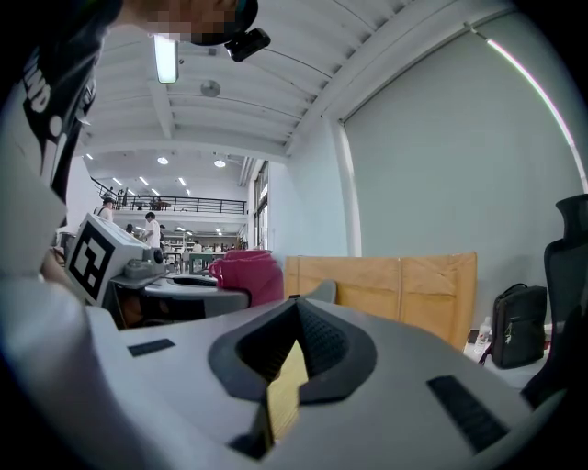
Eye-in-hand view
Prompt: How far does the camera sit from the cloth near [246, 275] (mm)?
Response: The cloth near [246, 275] sits about 144mm away.

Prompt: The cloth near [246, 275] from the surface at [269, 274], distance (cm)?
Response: ~2.7cm

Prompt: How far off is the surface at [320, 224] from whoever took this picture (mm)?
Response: It's about 1509mm away.

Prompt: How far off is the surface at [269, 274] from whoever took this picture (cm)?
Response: The depth is 15.7cm.

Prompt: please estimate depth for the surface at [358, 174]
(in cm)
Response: 126.7cm, roughly.

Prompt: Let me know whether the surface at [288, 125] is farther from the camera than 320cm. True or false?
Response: False

